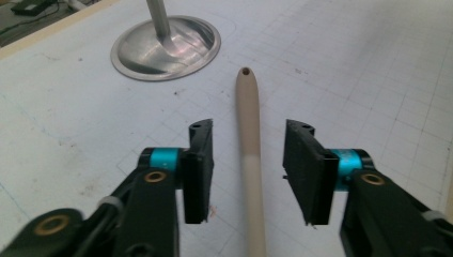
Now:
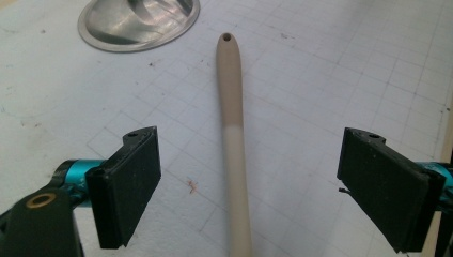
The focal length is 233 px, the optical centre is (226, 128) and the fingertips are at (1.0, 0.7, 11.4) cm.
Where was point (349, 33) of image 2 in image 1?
[359, 70]
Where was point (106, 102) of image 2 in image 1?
[134, 126]
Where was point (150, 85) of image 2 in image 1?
[174, 112]
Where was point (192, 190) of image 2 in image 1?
[212, 213]
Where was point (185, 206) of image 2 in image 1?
[205, 228]
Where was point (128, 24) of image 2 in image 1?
[156, 55]
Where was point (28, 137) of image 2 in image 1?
[64, 156]
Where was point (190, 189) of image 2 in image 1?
[210, 212]
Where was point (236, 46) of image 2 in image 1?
[254, 80]
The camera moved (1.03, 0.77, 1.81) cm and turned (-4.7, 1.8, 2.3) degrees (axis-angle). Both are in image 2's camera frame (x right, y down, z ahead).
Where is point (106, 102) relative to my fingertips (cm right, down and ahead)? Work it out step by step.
Same point in image 1: (134, 126)
Lens distortion: small
Without the rotation = (134, 126) rotated by (4.7, -1.8, -2.3) degrees = (125, 111)
Disparity in x = 125 - 106 = 19 px
Pixels from centre = 125 - 226 = -101 px
Depth = (focal length * move right - pixels from centre * move ahead) / disparity = (233 * 1.03 - (-101) * 1.81) / 19 = (239.99 - (-182.81)) / 19 = 422.8 / 19 = 22.3 cm
Right of the camera = (x - centre x) * depth / focal length = (106 - 226) * 22.3 / 233 = -11.5 cm
Down from the camera = (y - centre y) * depth / focal length = (102 - 128) * 22.3 / 233 = -2.5 cm
Offset = (right, down, depth) - fingertips = (-11.5, -2.5, 22.3) - (1.0, 0.7, 11.4) = (-12.5, -3.2, 10.9) cm
Would closing now pinch that exact spot? no
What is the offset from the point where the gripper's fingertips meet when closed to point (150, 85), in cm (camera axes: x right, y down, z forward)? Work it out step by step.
Same point in image 1: (174, 112)
Lens distortion: small
Without the rotation = (174, 112) rotated by (4.7, -1.8, -2.3) degrees = (165, 95)
Disparity in x = 165 - 150 = 15 px
Pixels from centre = 165 - 226 = -61 px
Depth = (focal length * move right - pixels from centre * move ahead) / disparity = (233 * 1.03 - (-61) * 1.81) / 15 = (239.99 - (-110.41)) / 15 = 350.4 / 15 = 23.4 cm
Right of the camera = (x - centre x) * depth / focal length = (150 - 226) * 23.4 / 233 = -7.6 cm
Down from the camera = (y - centre y) * depth / focal length = (85 - 128) * 23.4 / 233 = -4.3 cm
Offset = (right, down, depth) - fingertips = (-7.6, -4.3, 23.4) - (1.0, 0.7, 11.4) = (-8.6, -5.0, 12.0) cm
Would closing now pinch that exact spot? no
